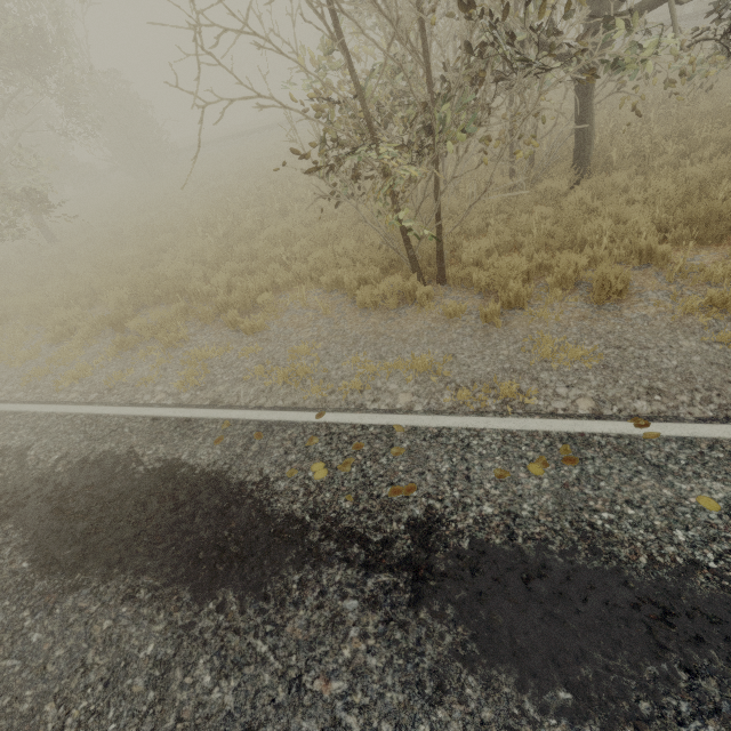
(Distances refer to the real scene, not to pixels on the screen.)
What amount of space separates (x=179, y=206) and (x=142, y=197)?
346 cm

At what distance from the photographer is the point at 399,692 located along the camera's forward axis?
2.38 meters

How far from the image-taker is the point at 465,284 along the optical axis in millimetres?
6266

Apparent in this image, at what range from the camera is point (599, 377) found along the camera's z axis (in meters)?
4.24

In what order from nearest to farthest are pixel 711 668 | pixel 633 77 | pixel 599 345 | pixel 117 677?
pixel 711 668 → pixel 117 677 → pixel 599 345 → pixel 633 77

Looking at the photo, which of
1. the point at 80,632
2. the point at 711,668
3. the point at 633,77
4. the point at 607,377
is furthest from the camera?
the point at 633,77

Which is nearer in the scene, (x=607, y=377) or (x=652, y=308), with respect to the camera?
(x=607, y=377)

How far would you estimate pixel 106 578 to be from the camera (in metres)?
3.46

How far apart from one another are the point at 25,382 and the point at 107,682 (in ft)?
22.2

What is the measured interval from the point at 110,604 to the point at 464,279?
6.38 meters

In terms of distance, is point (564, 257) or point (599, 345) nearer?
point (599, 345)

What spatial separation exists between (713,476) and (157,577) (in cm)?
489

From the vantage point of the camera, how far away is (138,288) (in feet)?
28.8

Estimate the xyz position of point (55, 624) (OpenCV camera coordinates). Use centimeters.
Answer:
(-275, 229, 324)

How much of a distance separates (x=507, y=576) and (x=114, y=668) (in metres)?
3.14

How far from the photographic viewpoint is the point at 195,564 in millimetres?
3373

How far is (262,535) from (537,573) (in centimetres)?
238

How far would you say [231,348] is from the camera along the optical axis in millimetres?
6496

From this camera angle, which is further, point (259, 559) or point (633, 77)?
point (633, 77)

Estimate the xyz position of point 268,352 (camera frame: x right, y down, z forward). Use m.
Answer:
(-1.63, -0.22, 6.18)

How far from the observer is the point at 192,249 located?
35.3 feet

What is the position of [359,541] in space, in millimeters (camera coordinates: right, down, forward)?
(-55, 1548, 3207)

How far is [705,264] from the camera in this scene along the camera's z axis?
5.15 metres
